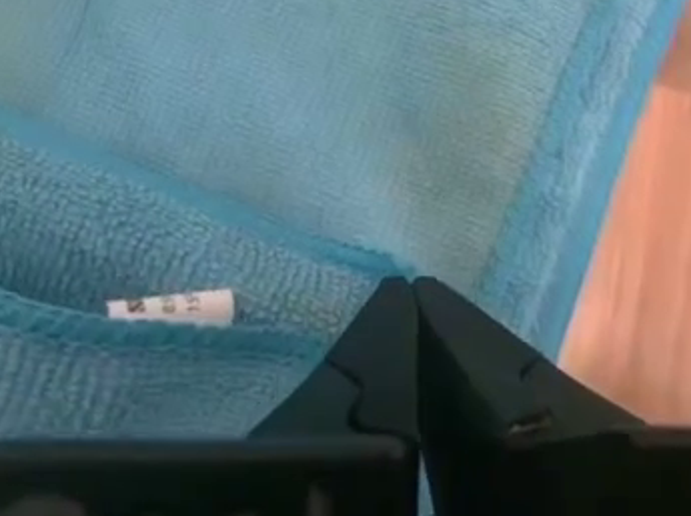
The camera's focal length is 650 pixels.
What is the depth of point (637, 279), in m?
0.128
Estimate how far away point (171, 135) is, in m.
0.134
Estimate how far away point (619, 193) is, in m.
0.132
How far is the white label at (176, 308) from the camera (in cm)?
12.2
